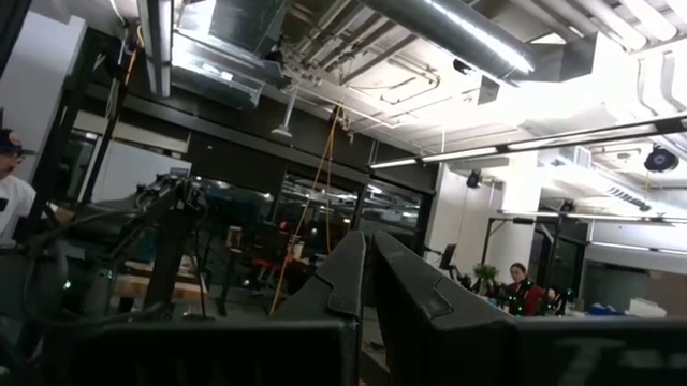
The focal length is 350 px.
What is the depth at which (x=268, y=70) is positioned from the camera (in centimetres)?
339.8

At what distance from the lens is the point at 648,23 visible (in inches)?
75.07

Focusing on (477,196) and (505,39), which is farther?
(477,196)

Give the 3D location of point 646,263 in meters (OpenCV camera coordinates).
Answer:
(3.647, 0.884, 4.129)

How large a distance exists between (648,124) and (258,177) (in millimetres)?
3650

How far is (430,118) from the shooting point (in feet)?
12.381

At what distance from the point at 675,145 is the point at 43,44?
5.695m

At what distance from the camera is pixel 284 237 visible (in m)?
4.269

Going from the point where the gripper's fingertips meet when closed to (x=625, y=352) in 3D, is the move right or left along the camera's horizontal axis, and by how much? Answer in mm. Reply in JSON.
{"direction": "right", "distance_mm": 18}

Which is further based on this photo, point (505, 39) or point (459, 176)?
point (459, 176)

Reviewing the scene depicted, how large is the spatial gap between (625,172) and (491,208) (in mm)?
1460

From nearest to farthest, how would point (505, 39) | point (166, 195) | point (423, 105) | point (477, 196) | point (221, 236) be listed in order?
point (166, 195) < point (505, 39) < point (423, 105) < point (221, 236) < point (477, 196)

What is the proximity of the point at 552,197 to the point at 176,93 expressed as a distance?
15.903ft

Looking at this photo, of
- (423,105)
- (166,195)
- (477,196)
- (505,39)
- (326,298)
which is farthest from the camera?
(477,196)

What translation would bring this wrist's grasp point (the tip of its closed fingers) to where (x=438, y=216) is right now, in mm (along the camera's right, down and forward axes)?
(1219, 319, 4359)

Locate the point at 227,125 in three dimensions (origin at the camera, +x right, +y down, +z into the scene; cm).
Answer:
(-141.7, -78.3, 426.9)

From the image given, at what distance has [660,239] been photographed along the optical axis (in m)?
4.133

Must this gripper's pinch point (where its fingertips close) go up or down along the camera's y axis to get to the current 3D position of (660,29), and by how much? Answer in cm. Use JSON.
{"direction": "up", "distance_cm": 91.2}

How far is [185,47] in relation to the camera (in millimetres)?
3364

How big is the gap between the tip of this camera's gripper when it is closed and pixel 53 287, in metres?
0.357

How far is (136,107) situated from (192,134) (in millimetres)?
658

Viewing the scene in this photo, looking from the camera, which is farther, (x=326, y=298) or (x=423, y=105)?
(x=423, y=105)

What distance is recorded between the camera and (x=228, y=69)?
3564 mm

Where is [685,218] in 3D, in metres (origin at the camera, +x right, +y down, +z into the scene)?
(3.958, 0.331, 3.982)

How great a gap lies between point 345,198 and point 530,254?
237.6cm

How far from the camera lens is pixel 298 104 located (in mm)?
4501

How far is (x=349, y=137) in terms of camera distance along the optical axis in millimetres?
4739
